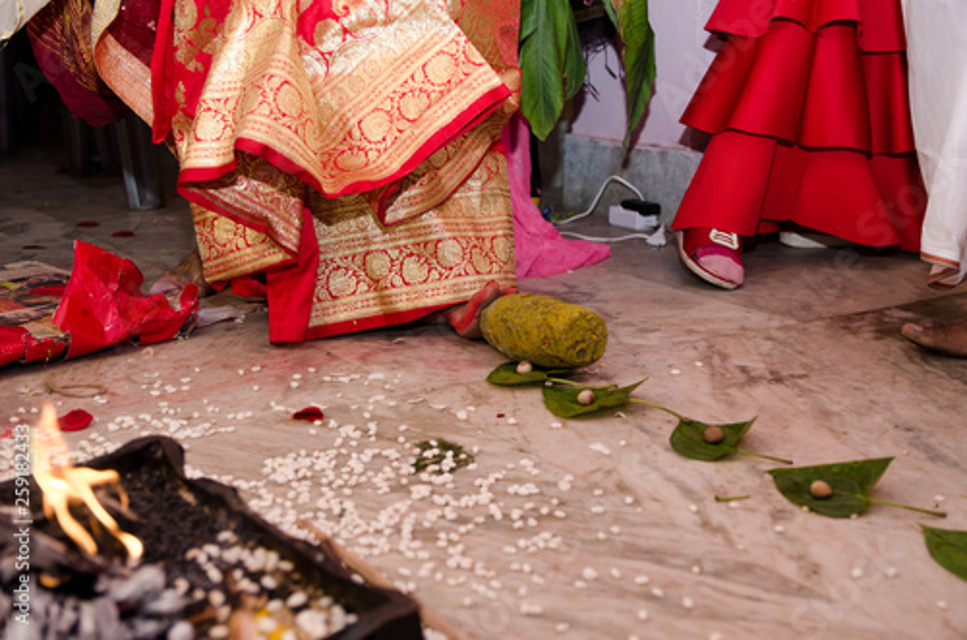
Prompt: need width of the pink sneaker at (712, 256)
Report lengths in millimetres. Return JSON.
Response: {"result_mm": 84}

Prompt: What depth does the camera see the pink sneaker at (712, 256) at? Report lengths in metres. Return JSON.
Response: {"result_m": 2.095}

